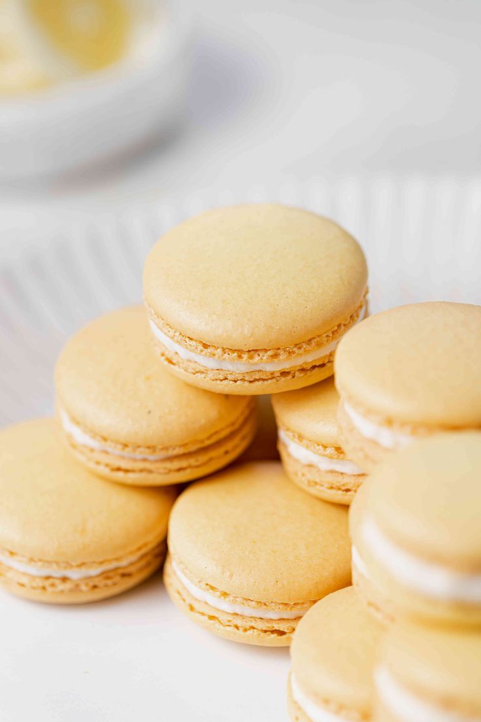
The distance from the camera to point (57, 328) minus the distance to the cream filling layer at (240, 363) comes out to 0.092 m.
The macaron at (253, 297) is at a depth of 0.273 m.
Relative to the camera, the macaron bottom shell at (169, 464) sits at a depth of 0.287 m.
Seen from the camera, point (306, 428) lies at a depth of 0.278 m.
Seen from the camera, point (48, 507) lies at a depth of 0.289 m.
